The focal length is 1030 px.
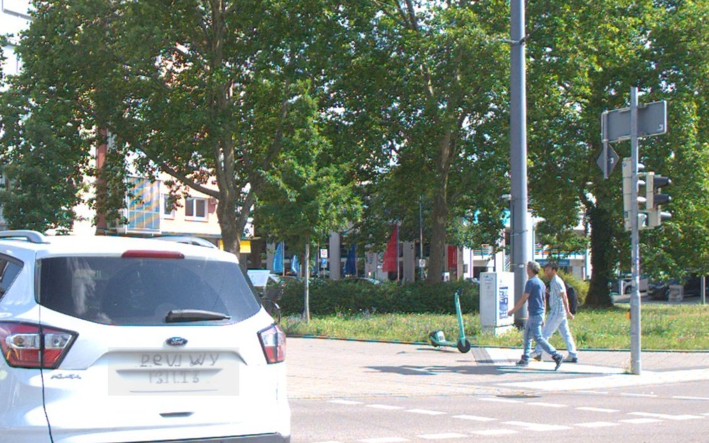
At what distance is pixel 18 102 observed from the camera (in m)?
31.8

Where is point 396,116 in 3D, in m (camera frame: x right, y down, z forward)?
(1.76, -4.21, 44.14)

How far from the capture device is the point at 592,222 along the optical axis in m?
45.8

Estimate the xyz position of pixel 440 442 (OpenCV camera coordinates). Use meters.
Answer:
(0.77, 1.91, 9.35)

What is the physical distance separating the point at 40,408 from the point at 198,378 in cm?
76

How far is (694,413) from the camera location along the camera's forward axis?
11756 mm

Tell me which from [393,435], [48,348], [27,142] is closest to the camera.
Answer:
[48,348]

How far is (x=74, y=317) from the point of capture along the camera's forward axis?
4.80m

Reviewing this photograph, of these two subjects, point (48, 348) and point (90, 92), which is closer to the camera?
point (48, 348)

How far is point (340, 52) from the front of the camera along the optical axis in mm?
33815

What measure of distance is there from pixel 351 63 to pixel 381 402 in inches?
1016

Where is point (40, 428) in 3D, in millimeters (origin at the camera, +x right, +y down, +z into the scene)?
(-1453, 913, 4636)

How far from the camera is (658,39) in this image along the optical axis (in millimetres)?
38850

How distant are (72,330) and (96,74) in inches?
1385

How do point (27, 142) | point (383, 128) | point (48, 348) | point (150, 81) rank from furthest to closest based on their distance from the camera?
point (150, 81) → point (383, 128) → point (27, 142) → point (48, 348)

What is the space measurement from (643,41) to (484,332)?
21.7 meters

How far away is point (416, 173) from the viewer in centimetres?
4074

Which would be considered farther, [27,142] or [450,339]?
[27,142]

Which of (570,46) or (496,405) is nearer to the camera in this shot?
(496,405)

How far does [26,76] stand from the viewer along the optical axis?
37687 mm

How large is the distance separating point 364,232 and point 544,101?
32.6ft

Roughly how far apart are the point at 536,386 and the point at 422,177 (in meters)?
25.8

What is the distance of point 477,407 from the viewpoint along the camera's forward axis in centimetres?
1219
